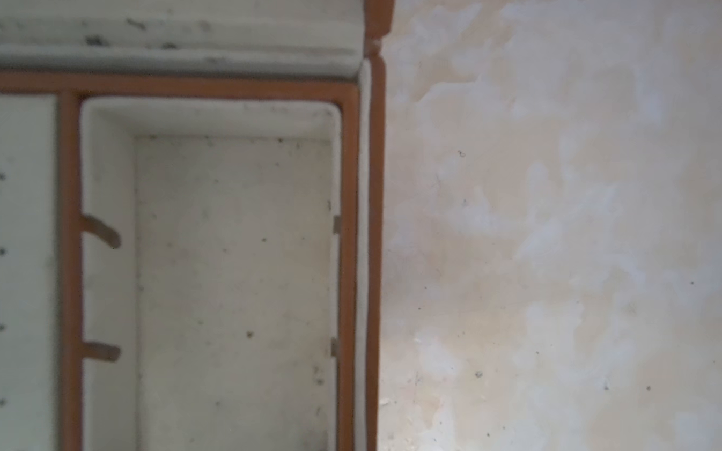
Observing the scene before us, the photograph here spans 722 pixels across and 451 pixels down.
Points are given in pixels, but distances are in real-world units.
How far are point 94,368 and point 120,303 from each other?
0.015 metres

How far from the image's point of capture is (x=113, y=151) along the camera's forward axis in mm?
80

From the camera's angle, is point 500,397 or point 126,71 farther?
point 500,397

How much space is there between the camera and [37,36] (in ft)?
0.241

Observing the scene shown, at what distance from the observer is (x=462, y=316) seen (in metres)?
0.146

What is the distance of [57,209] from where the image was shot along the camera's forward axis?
77 millimetres

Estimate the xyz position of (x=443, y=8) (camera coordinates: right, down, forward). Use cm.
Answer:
(3.1, -7.6, 14.8)

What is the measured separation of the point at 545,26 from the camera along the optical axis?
153mm

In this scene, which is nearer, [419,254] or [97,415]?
[97,415]

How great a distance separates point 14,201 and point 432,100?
0.131 metres

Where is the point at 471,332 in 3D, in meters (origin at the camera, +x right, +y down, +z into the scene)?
(0.045, 0.041, 0.147)

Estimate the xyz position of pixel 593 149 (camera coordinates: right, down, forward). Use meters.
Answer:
(0.093, -0.028, 0.155)

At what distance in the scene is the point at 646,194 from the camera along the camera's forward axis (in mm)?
158

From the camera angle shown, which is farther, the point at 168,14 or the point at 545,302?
the point at 545,302

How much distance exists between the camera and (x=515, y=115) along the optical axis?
0.495 ft

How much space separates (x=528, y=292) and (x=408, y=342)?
5.3 centimetres

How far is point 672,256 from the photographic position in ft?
0.524

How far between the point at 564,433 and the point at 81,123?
0.194m

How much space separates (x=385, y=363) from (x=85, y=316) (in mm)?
102

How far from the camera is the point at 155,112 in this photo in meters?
0.076

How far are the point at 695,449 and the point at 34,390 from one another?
244mm
